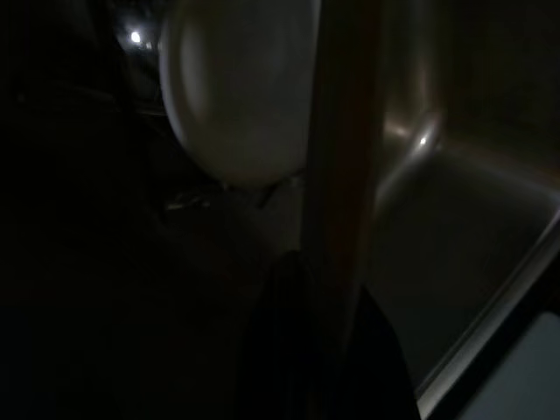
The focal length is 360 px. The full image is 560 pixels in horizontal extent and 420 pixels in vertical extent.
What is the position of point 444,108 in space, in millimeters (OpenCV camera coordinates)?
(197, -111, 422)

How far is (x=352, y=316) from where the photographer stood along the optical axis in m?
0.065

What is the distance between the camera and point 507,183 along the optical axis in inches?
15.79

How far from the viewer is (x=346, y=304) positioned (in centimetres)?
6.4

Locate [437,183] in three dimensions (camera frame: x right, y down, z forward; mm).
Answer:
(193, -22, 434)

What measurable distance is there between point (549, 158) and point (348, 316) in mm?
414

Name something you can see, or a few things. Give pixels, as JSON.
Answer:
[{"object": "pale bowl", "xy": [237, 87]}]

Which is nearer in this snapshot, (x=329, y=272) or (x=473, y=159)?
(x=329, y=272)

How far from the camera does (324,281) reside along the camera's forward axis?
69mm

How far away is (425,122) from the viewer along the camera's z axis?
43.7 centimetres

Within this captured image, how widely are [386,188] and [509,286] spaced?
170 mm

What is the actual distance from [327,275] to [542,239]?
403 millimetres

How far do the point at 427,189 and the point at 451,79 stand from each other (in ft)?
0.421

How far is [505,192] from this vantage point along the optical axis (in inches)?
15.70

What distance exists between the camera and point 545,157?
0.373 meters

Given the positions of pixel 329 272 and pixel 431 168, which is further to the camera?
pixel 431 168

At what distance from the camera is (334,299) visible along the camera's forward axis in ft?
0.216
